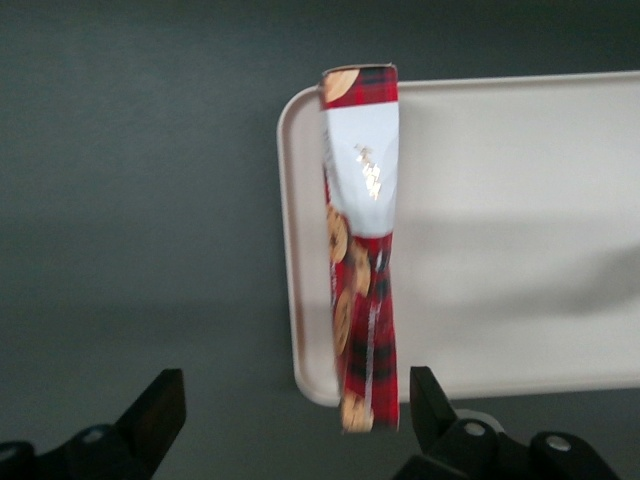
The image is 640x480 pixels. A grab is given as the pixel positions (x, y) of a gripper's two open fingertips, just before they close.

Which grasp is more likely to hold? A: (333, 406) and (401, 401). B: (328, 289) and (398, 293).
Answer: B

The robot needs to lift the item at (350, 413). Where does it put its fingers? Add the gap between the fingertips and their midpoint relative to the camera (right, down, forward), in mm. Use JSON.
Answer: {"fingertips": [[325, 262], [401, 257]], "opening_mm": 52, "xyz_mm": [27, 10, 263]}

